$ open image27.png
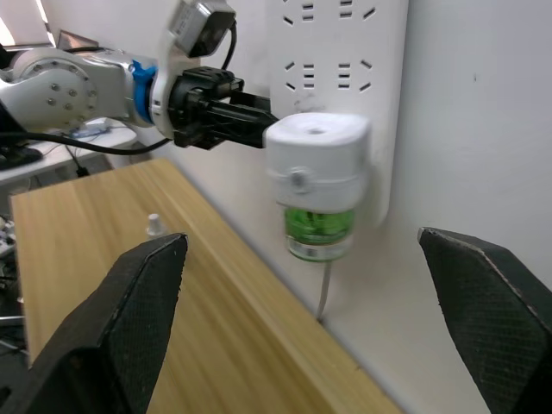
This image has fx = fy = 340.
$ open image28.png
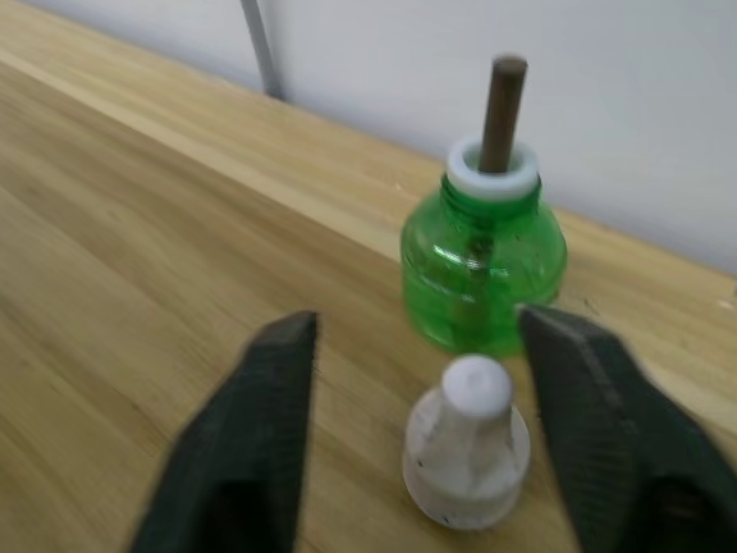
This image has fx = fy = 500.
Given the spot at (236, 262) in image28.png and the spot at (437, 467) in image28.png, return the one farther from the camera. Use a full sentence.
Of the two, the spot at (236, 262) in image28.png and the spot at (437, 467) in image28.png, the farther is the spot at (236, 262) in image28.png.
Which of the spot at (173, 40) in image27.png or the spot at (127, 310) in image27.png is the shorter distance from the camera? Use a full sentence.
Weighing the spot at (173, 40) in image27.png against the spot at (127, 310) in image27.png for camera distance, the nearer is the spot at (127, 310) in image27.png.
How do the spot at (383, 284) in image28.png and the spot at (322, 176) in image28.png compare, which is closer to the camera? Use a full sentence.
Looking at the spot at (383, 284) in image28.png and the spot at (322, 176) in image28.png, the camera sits closer to the spot at (383, 284) in image28.png.
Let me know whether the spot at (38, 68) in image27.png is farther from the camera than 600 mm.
No.
